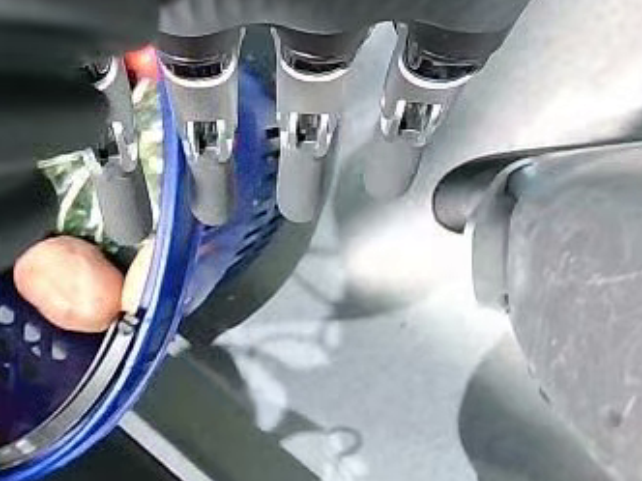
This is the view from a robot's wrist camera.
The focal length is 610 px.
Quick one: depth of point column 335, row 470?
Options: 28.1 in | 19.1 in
28.1 in
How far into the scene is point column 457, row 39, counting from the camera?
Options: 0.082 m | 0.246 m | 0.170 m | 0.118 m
0.118 m
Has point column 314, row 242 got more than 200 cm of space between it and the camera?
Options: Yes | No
No
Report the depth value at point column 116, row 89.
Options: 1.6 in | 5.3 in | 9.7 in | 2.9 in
5.3 in
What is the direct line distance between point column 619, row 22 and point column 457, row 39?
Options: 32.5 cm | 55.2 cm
55.2 cm
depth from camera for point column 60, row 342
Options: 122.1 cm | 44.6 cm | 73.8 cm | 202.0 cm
44.6 cm
